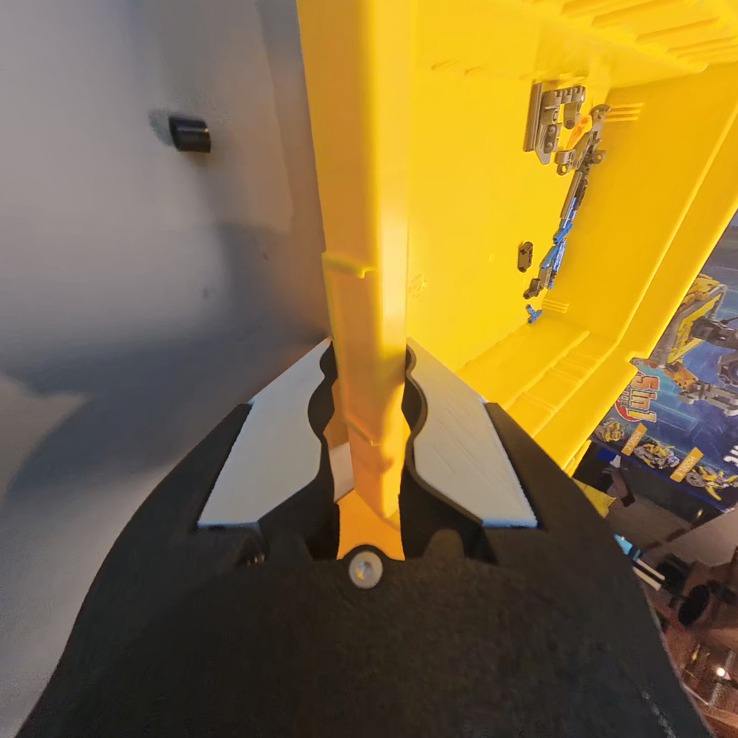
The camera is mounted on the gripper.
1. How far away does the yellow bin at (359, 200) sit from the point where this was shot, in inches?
3.5in
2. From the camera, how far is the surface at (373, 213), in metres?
0.087m
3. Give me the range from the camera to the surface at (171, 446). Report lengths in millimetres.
126mm
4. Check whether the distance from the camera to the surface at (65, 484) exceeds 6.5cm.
Yep
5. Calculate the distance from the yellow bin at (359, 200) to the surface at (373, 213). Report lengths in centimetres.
0.6cm
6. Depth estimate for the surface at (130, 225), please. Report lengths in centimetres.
8.9cm
